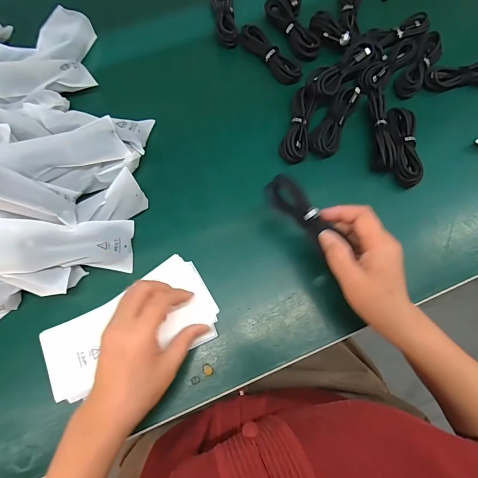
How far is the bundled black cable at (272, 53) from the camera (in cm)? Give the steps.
Opposite edges: (241, 28), (296, 82)
Physical size ≈ 11.0 cm
Apparent size = √((296 − 241)² + (82 − 28)²) = 77 px
Focal length ≈ 330 px
Depth = focal length × physical size ÷ apparent size = 330 × 11.0 ÷ 77 = 47.1 cm
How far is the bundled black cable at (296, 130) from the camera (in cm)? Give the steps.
Opposite edges: (309, 85), (286, 163)
Physical size ≈ 10.8 cm
Apparent size = √((309 − 286)² + (163 − 85)²) = 81 px
Depth = focal length × physical size ÷ apparent size = 330 × 10.8 ÷ 81 = 44.0 cm
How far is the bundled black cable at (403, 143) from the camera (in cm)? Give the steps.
Opposite edges: (401, 107), (409, 188)
Physical size ≈ 10.4 cm
Apparent size = √((409 − 401)² + (188 − 107)²) = 81 px
Depth = focal length × physical size ÷ apparent size = 330 × 10.4 ÷ 81 = 42.4 cm
